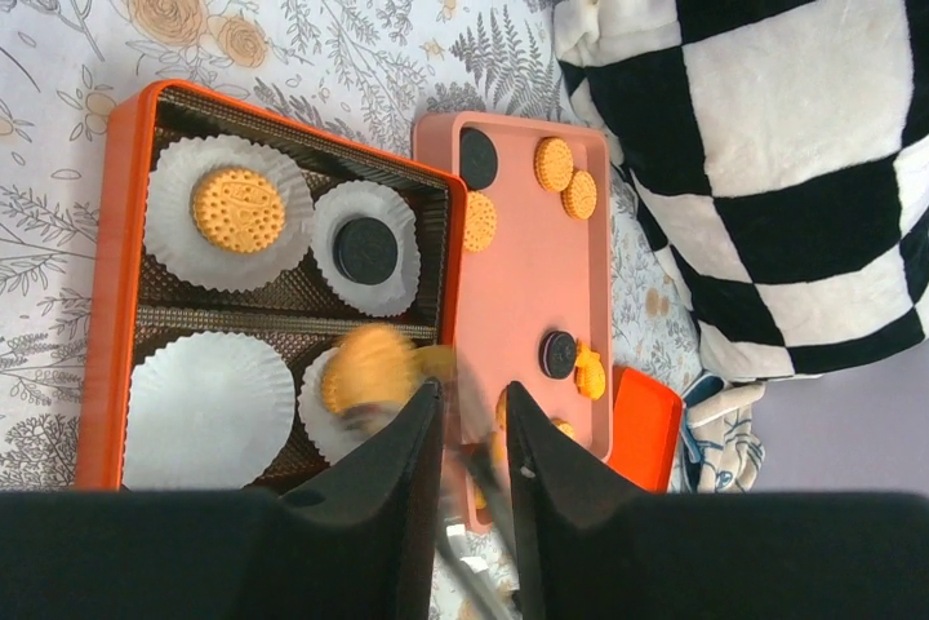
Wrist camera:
Input: A graduated filter darkens the photo progressively toward its top edge. Which of the golden cookie near (238, 207) or the empty cup gets darkened more? Format: JSON
Output: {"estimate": "the golden cookie"}
Input: To bring the empty cup into the middle of the view after focusing on the black cookie near (364, 249), should I tell the operator to pan left or right? Format: JSON
Output: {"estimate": "left"}
Input: Which half of the frame is the better place to drop a tool that must not touch the golden cookie near (238, 207), right or left? Format: JSON
Output: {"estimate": "right"}
Input: To move the golden cookie near (238, 207) toward the middle of the image, do I slide it right or left? Format: JSON
Output: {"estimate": "right"}
Input: Starting at the middle of the photo, does the path to the empty cup head away from or towards the left border? Format: JSON
Output: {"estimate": "towards"}
